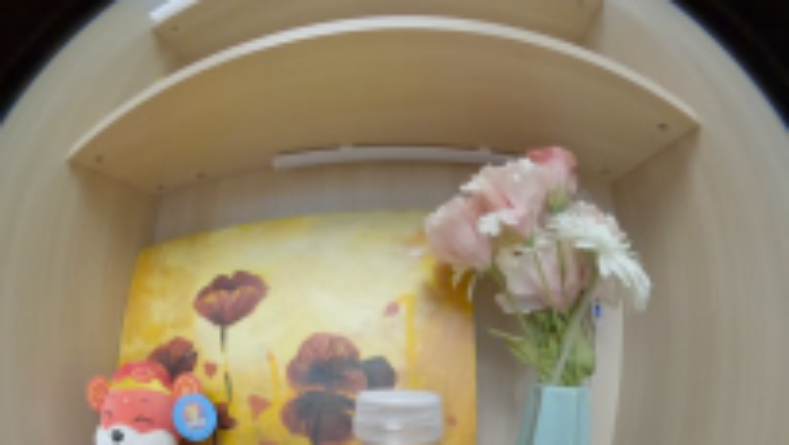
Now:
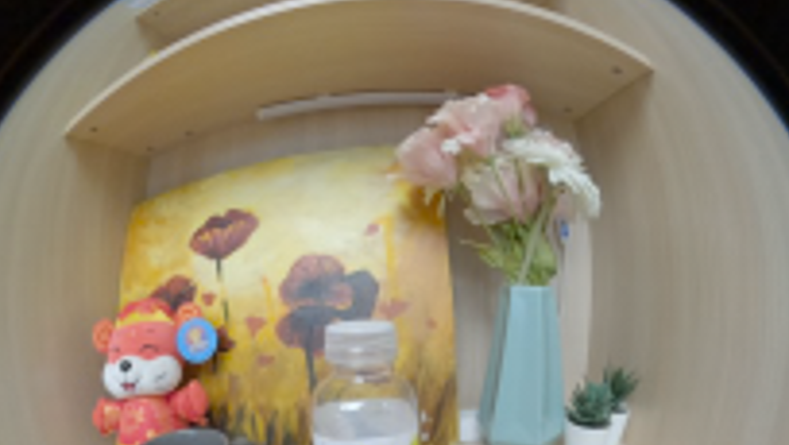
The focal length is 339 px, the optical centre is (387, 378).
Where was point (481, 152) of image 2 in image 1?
[522, 232]
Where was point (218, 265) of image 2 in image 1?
[222, 332]
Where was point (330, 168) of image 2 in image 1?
[349, 234]
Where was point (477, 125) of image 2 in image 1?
[520, 200]
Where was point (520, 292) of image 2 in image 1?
[553, 393]
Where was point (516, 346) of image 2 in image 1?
out of view
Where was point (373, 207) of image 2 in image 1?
[394, 283]
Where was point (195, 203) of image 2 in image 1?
[202, 257]
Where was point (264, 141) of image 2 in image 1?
[281, 194]
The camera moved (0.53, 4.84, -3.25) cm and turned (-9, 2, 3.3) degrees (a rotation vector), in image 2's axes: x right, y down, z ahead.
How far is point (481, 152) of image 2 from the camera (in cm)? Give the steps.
Same point in image 1: (522, 232)
Lens distortion: too large to triangulate
Depth by eye ≈ 25.8 cm
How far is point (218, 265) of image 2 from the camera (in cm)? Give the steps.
Same point in image 1: (222, 332)
Lens distortion: too large to triangulate
Depth by eye ≈ 38.9 cm
